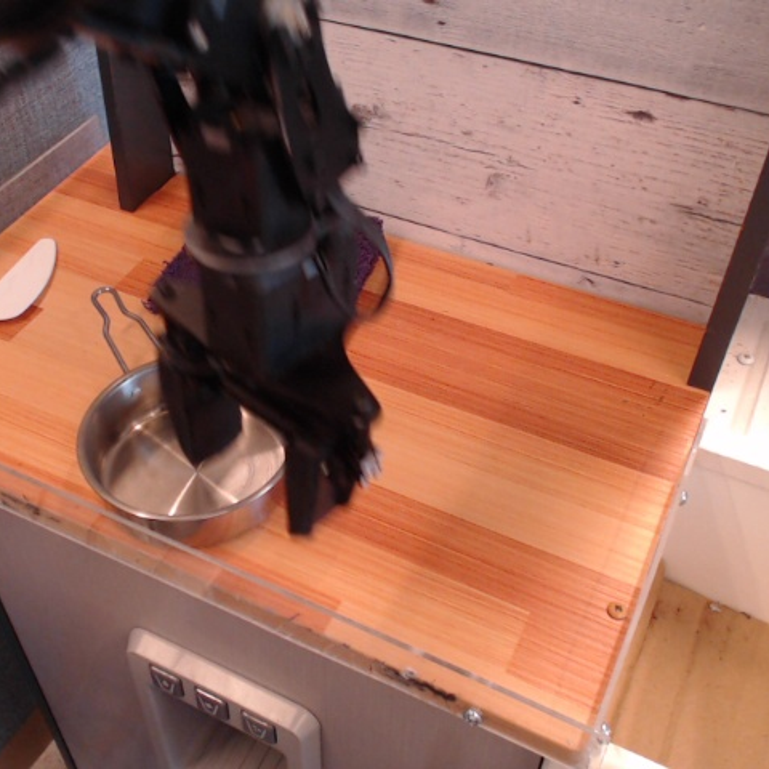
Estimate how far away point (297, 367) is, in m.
0.31
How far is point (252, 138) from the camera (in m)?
0.26
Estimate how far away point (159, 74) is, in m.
0.27
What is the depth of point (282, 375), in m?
0.31
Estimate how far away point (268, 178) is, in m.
0.27
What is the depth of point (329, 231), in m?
0.30
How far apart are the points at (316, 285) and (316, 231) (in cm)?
2.0
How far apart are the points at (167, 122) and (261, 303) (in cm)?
5.9
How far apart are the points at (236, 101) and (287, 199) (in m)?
0.03
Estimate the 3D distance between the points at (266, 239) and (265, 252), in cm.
0.4
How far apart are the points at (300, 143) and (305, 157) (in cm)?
0.6
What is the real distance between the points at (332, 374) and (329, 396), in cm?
1.1
